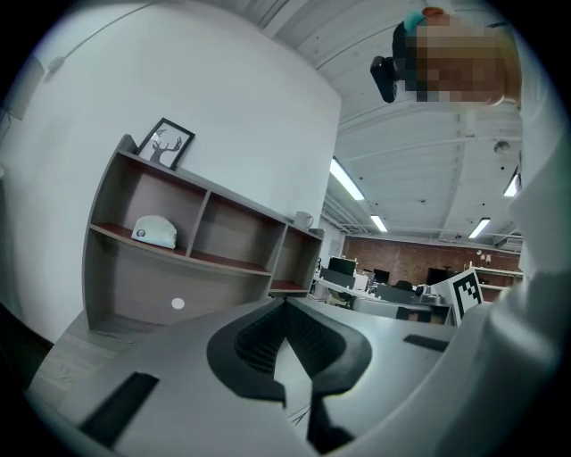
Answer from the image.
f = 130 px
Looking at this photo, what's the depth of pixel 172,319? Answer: 38.6 cm
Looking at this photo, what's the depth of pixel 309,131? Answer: 77.4 cm
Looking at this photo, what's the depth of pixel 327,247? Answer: 424.6 cm
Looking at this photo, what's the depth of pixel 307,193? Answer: 78.4 cm
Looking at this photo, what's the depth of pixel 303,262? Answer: 72.8 cm
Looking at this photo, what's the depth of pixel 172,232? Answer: 34.0 cm
